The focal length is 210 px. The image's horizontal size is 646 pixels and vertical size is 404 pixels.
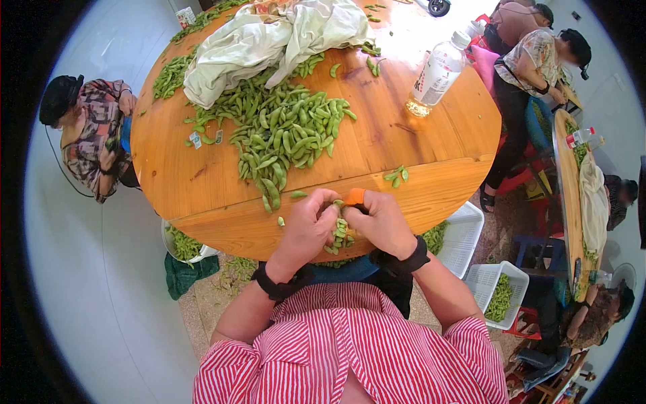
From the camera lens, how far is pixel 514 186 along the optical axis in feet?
3.700

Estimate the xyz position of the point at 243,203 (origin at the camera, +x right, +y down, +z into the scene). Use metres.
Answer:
(-0.180, 0.003, 0.361)

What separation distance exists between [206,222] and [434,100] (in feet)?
1.679

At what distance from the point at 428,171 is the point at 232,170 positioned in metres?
0.391

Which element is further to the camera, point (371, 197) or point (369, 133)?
point (369, 133)

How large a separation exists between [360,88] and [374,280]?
0.470 metres

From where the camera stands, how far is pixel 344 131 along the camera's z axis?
39.5 centimetres

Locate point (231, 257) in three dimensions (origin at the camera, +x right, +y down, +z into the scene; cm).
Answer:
(-62.8, 32.6, 106.5)

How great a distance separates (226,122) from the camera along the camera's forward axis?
15.14 inches

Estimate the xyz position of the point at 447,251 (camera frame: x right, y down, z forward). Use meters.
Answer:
(0.605, 0.277, 1.017)

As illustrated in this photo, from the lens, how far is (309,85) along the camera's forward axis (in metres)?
0.412

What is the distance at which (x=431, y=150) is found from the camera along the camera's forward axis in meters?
0.397

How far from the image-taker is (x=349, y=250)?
1.171 feet

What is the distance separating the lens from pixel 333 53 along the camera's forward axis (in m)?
0.436

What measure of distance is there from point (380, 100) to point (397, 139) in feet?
0.337

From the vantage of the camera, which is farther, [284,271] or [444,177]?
[444,177]

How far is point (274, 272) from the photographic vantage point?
257 millimetres

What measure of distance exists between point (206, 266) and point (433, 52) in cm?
134.8

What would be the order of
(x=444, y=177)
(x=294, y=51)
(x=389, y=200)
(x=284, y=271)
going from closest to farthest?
(x=284, y=271) → (x=389, y=200) → (x=294, y=51) → (x=444, y=177)

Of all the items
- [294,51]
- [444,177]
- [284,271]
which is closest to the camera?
[284,271]

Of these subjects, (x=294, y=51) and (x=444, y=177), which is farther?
(x=444, y=177)

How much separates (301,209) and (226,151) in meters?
0.239

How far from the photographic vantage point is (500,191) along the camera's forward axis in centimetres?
116.2
